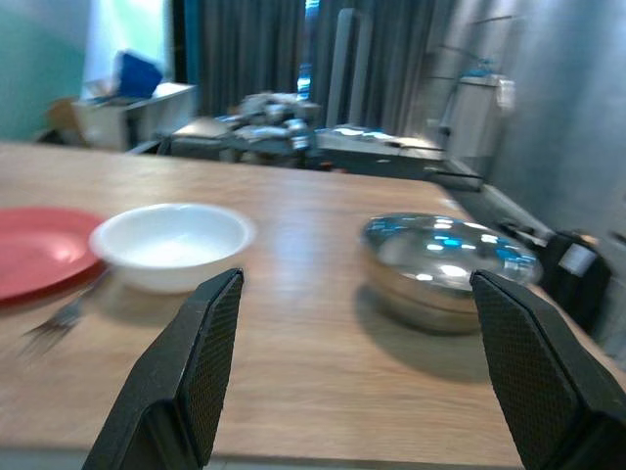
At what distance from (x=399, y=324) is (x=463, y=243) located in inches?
4.94

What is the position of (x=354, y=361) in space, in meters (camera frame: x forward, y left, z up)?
(0.310, -0.033, -0.105)

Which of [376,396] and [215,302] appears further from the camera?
[376,396]

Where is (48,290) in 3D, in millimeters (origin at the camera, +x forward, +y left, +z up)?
(358, 241, -56)

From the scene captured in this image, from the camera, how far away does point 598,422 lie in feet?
0.201

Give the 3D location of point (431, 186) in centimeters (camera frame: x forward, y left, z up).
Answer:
(85.4, -25.8, 9.1)

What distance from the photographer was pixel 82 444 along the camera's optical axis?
0.750 feet

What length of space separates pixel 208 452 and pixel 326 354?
0.251 meters

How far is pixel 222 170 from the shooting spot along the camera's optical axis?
809 mm

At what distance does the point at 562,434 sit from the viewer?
0.216 feet

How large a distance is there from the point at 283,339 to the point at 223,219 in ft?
0.616

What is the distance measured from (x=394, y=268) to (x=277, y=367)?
128 mm

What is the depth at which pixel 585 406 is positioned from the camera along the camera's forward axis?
0.062 meters

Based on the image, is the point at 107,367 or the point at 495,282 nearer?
the point at 495,282

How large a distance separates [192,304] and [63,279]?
352mm

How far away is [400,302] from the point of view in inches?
13.99

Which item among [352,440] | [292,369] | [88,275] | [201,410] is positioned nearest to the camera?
[201,410]

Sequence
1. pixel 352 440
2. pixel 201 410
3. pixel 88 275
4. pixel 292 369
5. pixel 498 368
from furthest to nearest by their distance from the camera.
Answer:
pixel 88 275 → pixel 292 369 → pixel 352 440 → pixel 498 368 → pixel 201 410

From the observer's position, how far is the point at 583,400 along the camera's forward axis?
6.3cm

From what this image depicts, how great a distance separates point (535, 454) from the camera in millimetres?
73

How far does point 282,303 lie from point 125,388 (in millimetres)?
318

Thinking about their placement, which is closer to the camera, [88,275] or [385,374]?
[385,374]

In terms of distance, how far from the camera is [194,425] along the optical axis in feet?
0.220
